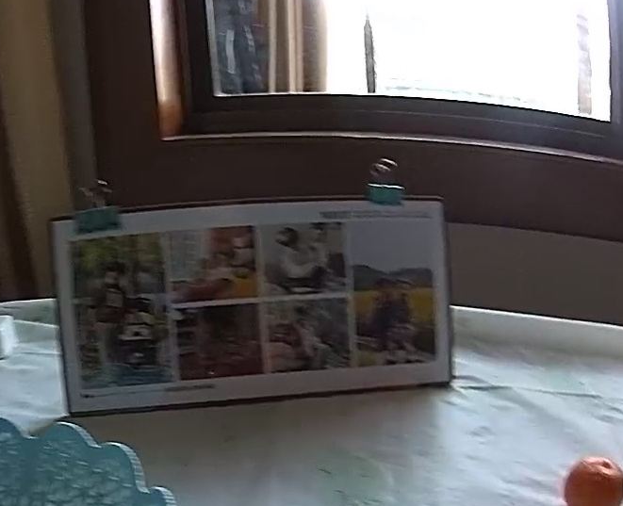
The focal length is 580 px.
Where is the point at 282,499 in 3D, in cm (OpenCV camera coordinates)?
(-1.3, 13.4, 29.7)

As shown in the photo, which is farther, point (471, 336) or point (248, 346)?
point (471, 336)

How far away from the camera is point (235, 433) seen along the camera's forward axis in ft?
1.20

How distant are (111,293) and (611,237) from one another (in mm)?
708

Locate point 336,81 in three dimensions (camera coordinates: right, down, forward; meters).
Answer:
(0.055, -0.318, 1.045)

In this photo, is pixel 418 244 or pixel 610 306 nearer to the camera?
pixel 418 244

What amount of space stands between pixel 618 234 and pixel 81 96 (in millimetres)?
820

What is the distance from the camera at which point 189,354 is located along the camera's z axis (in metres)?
0.40

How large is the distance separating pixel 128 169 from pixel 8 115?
0.21m

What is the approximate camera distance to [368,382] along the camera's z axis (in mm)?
427

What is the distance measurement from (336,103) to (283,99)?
85mm

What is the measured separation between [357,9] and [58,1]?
1.676 feet

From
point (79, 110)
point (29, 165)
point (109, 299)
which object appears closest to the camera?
point (109, 299)

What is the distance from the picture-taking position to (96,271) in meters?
0.39

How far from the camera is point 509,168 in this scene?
78.6 cm

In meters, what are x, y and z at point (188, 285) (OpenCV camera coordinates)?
(-0.086, 0.023, 0.402)

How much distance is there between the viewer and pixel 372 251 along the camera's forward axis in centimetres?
43.5

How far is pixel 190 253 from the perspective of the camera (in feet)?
1.33

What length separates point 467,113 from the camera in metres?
0.90

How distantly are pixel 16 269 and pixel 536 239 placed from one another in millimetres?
754

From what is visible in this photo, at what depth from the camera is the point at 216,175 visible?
2.773ft

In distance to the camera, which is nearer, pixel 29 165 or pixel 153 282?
pixel 153 282

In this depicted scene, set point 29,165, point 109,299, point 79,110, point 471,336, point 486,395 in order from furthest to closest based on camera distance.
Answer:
point 79,110 > point 29,165 > point 471,336 > point 486,395 > point 109,299
